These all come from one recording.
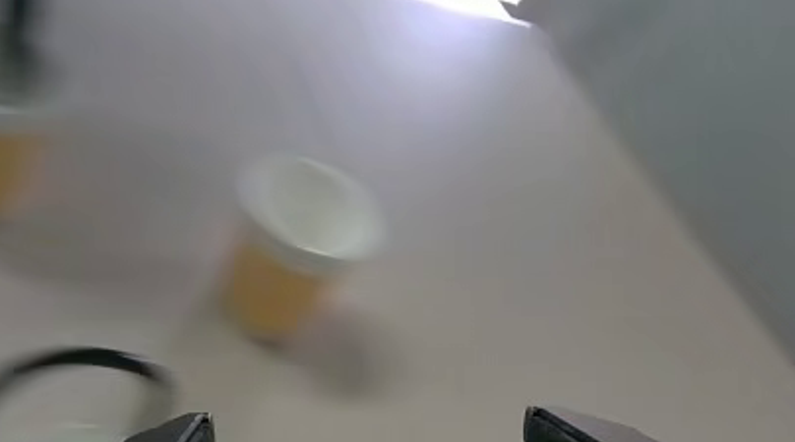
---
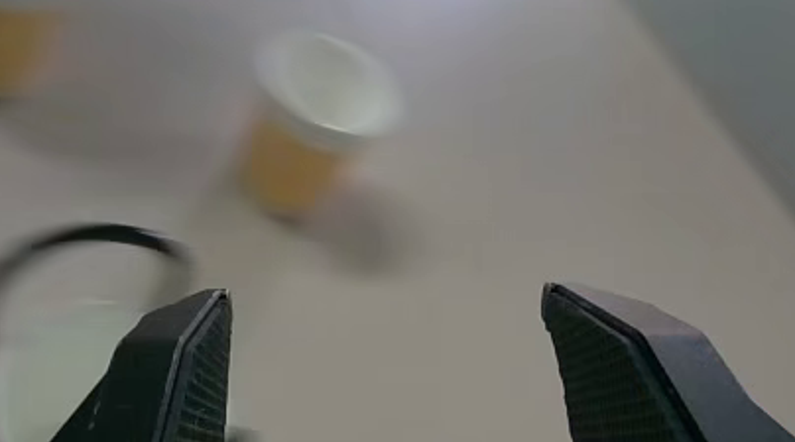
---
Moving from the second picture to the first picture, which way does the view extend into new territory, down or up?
up
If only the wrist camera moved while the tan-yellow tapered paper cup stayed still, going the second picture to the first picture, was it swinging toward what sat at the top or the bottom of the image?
the top
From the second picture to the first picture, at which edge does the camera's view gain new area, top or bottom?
top
